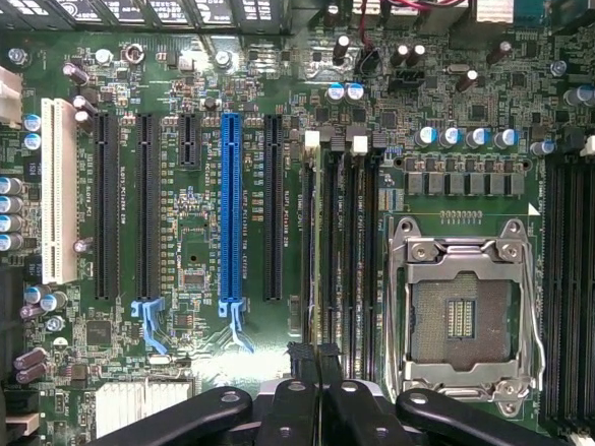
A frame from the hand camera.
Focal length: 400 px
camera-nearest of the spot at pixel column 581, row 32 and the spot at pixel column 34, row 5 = spot at pixel column 34, row 5
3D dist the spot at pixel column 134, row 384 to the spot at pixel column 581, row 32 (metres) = 0.292
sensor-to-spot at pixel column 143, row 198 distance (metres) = 0.198
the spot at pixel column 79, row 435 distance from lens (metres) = 0.200
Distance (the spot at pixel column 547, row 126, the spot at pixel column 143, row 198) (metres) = 0.210
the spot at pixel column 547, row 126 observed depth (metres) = 0.208
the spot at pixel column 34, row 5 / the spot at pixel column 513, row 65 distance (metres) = 0.232
